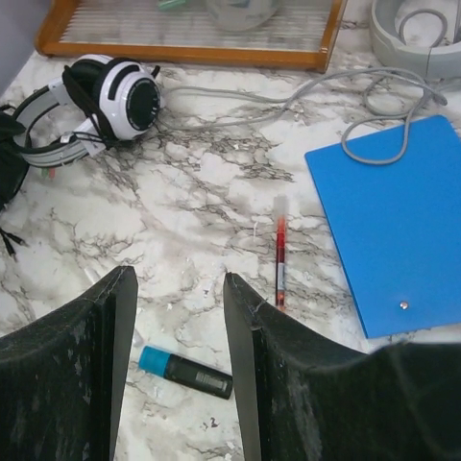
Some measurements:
[request] Suppose the robot picks up the white headphones located at (115,91), then the red pen located at (279,201). Which way does its hand move between the picks, left or right?
[reply] Right.
[request] If the white headphones located at (115,91) drifted to the left in the image, would it gain clearance from the red pen located at (279,201)?
[reply] Yes.
[request] Suppose a haze effect is added that grows stronger toward the top of the picture; which of the white headphones located at (115,91) or the red pen located at (279,201) looks hazier?
[reply] The white headphones.
[request] Treated as a south-up map, would the red pen located at (279,201) lie to the north of the white headphones located at (115,91)?
[reply] Yes.
[request] Which direction, left or right, would you tug the blue board located at (410,221) to get it nearer the middle of the image?
[reply] Left.
